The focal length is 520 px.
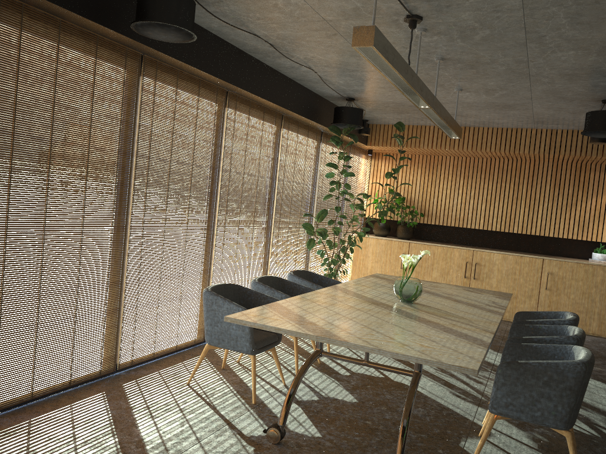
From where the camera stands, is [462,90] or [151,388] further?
[462,90]

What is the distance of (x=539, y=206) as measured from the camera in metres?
10.1

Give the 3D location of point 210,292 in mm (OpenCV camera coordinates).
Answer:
(-865, 611, 4903)

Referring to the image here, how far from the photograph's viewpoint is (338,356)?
4.31 meters

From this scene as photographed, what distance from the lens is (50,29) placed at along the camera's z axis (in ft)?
13.2

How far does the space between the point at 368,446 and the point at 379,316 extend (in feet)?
3.36

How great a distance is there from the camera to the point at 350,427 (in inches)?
172

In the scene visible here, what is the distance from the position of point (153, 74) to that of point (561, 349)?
4377 mm

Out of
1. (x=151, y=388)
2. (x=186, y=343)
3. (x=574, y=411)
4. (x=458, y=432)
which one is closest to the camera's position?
(x=574, y=411)

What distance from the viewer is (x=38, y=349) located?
4.24 metres

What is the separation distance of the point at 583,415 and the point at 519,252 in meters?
5.52

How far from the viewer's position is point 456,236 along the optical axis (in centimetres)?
1094

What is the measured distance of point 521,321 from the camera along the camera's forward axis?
17.7ft

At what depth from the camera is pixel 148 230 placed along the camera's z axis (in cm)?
526

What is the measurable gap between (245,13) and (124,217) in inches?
86.4

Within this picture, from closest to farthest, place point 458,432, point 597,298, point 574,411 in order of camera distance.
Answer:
1. point 574,411
2. point 458,432
3. point 597,298

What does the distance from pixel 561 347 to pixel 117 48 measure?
4.52 metres

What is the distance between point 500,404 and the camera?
382cm

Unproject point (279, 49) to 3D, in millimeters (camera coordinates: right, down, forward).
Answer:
(-267, -1974, 5846)

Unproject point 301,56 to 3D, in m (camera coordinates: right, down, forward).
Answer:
(-0.02, -1.96, 6.02)

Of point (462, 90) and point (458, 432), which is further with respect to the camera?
point (462, 90)

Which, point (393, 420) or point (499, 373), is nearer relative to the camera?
point (499, 373)

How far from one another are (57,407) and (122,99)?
8.81 feet
